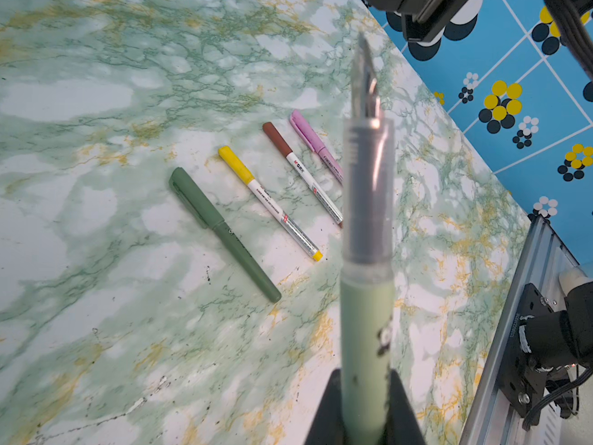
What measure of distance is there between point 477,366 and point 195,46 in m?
0.483

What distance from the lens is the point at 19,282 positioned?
0.233 metres

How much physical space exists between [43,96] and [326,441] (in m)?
0.326

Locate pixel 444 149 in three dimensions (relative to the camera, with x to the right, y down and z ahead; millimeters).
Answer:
(273, -124, 508)

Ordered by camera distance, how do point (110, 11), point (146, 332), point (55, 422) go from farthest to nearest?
point (110, 11), point (146, 332), point (55, 422)

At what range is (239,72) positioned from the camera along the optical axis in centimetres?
38.1

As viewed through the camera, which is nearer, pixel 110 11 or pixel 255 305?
pixel 255 305

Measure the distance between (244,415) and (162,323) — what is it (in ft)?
0.283

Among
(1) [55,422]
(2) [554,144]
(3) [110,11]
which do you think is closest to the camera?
(1) [55,422]

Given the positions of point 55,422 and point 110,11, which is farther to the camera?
point 110,11

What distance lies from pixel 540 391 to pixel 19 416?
0.486 meters

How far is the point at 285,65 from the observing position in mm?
422

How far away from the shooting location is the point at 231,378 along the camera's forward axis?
0.249 meters

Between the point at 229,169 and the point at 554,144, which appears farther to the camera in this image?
the point at 554,144

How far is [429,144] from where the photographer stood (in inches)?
19.43

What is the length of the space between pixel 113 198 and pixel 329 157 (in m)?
0.214

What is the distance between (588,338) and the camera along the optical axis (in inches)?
11.44

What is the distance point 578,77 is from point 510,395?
50.8cm

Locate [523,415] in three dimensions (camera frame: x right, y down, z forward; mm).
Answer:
(276, 221, 327)

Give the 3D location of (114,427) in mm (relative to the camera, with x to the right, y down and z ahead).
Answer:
(-105, 115, 218)

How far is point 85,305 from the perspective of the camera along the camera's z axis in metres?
0.239

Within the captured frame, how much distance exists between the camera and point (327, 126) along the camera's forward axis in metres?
0.405

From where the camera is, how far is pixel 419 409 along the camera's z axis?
0.951ft
